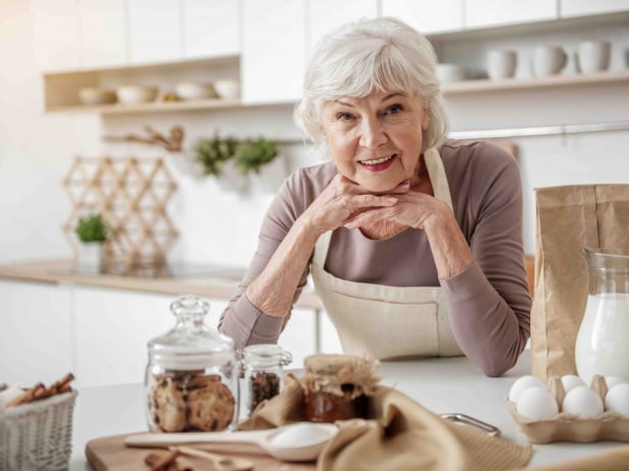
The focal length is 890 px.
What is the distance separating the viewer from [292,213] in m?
1.94

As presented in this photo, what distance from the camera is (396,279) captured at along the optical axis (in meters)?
1.89

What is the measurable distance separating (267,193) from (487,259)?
226 cm

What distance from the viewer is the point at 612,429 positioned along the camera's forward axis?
111 centimetres

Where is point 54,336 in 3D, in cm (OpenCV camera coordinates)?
(-115, 45, 395)

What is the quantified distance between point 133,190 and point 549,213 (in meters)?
3.30

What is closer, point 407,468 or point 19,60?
point 407,468

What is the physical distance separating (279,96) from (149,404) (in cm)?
254

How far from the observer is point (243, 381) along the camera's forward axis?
1.42 meters

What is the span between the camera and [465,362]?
5.55 ft

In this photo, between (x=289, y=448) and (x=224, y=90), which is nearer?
(x=289, y=448)

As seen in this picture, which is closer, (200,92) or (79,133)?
(200,92)

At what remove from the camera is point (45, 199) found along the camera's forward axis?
4.66 metres

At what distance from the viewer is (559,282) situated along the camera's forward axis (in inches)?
53.5

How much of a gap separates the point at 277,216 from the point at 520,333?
1.92ft

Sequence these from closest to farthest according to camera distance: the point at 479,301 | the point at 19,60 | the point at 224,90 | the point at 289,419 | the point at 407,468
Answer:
the point at 407,468, the point at 289,419, the point at 479,301, the point at 224,90, the point at 19,60

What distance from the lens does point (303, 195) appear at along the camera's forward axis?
1.95 meters

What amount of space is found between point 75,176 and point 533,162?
2477 millimetres

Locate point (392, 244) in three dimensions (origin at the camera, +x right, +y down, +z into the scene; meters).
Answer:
(0.17, 0.02, 1.90)

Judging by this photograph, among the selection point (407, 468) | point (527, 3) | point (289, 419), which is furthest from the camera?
point (527, 3)

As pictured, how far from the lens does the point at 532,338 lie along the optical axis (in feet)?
4.57

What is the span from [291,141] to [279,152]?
0.08 meters

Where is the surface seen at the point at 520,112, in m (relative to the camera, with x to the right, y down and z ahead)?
(0.76, -0.45, 3.25)
